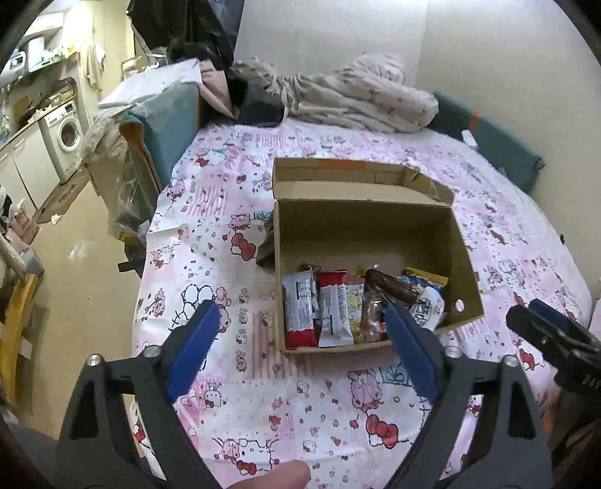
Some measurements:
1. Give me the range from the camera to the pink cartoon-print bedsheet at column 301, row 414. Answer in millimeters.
229 millimeters
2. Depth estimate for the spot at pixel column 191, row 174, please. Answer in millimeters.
528 millimeters
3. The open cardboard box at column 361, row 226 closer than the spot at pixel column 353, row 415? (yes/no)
no
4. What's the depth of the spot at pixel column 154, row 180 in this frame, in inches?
17.4 inches
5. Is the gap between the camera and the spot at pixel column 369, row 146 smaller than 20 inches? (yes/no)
no
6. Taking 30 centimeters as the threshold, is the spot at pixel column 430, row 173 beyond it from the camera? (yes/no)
yes
